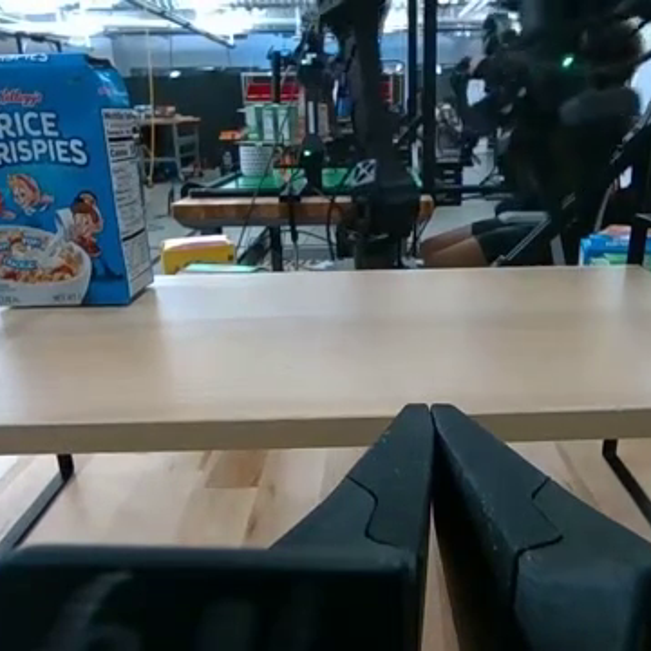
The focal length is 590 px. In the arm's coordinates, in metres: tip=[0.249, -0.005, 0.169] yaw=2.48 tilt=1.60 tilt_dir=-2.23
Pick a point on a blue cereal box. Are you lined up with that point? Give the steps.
Blue cereal box: pixel (38, 105)
Going straight down, the gripper lands at: (436, 604)
Error right in the picture ≈ -0.174 m
Error up in the picture ≈ 0.200 m
Picture right, in the arm's axes = (cos(yaw), sin(yaw)) = (cos(2.48), sin(2.48)) = (-0.789, 0.614)
Picture up, in the arm's axes = (-sin(yaw), cos(yaw)) = (-0.614, -0.789)
Move = error right * picture right + error up * picture up = -0.174 * (-0.789, 0.614) + 0.200 * (-0.614, -0.789) = (0.014, -0.265) m
Target = tip + move = (0.249, -0.005) + (0.014, -0.265) = (0.263, -0.270) m
Length of the move = sqrt(0.014^2 + (-0.265)^2) = 0.265 m
Lined up (within 0.02 m)? 0.265 >= 0.02, so no
